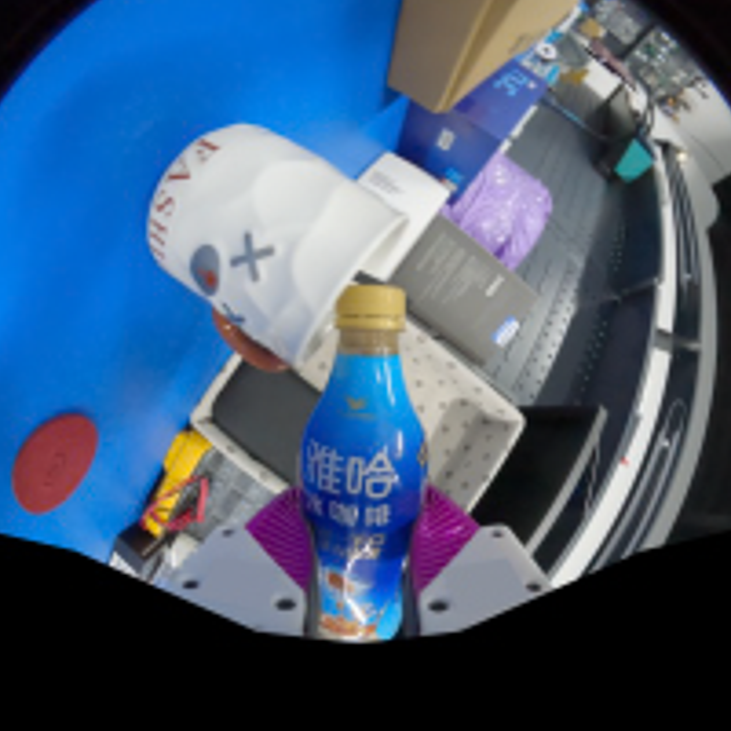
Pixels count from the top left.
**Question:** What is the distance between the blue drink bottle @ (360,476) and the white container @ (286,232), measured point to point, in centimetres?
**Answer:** It comes to 8.3cm.

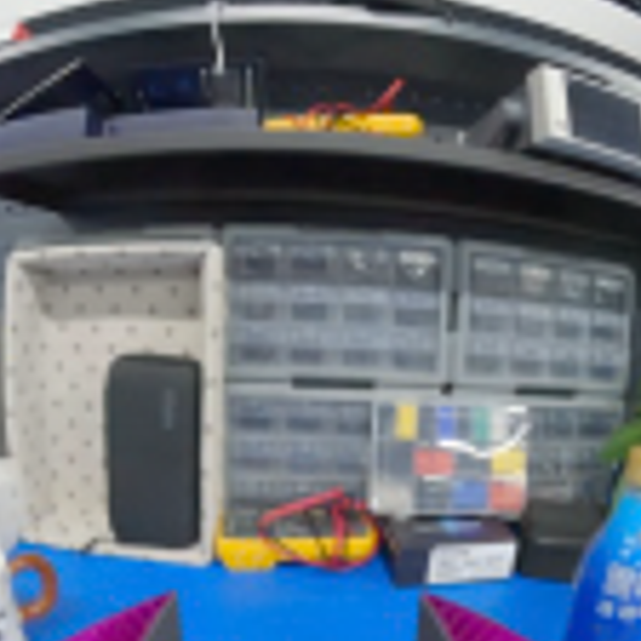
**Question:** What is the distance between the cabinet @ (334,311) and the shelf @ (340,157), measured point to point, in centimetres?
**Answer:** It comes to 19.5cm.

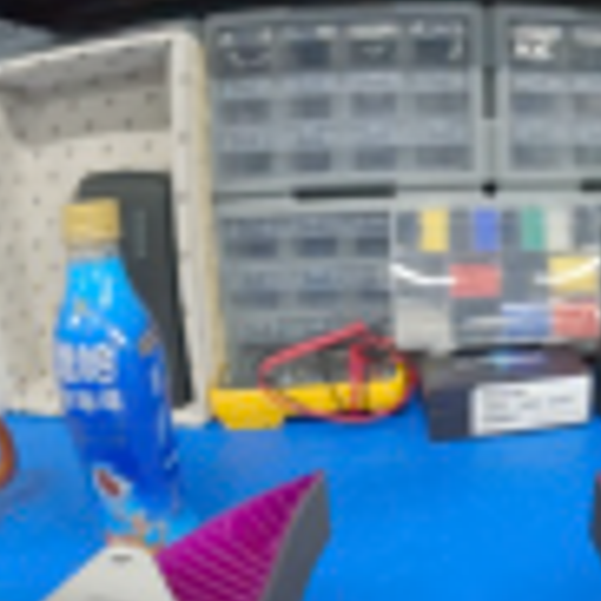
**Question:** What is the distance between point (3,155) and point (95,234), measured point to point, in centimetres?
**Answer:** It comes to 38.3cm.

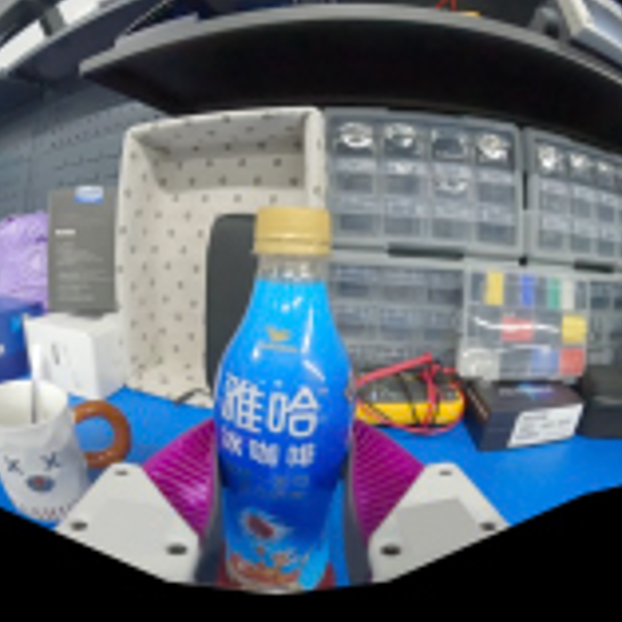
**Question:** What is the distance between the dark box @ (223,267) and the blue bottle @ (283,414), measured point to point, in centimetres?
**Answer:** It comes to 29.4cm.

